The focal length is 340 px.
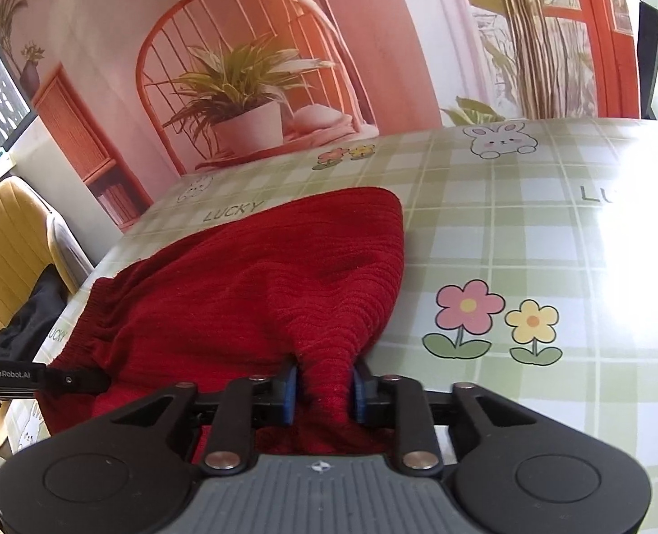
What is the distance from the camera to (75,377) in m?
0.153

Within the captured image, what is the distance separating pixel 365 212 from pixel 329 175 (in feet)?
0.567

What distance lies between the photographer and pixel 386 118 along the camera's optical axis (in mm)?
497

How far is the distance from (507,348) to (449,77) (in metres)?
0.433

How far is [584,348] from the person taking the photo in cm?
12.9

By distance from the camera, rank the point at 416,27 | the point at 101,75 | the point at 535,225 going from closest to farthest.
the point at 535,225 < the point at 416,27 < the point at 101,75

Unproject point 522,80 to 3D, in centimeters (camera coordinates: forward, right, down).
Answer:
(39.0, 29.0, -28.6)

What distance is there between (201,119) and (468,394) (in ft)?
2.011

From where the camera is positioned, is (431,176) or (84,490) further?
(431,176)

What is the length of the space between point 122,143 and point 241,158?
292 mm

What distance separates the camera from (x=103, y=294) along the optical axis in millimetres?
234

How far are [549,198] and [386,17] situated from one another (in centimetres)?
35.5

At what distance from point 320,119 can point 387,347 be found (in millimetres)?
442

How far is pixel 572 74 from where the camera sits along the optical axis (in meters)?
0.345

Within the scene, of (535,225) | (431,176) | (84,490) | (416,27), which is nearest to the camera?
(84,490)

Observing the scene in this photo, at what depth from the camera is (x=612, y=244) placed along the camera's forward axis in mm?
159

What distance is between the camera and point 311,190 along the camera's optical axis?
13.39 inches

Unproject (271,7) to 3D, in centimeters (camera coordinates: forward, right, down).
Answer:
(38.4, -8.2, -38.5)

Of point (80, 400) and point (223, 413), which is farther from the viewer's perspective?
point (80, 400)

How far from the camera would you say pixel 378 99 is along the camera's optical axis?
47.6 cm

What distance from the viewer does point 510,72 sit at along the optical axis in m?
0.388

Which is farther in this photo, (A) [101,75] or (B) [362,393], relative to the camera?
(A) [101,75]

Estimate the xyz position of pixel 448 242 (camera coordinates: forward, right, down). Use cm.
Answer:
(21.8, 8.1, -1.7)
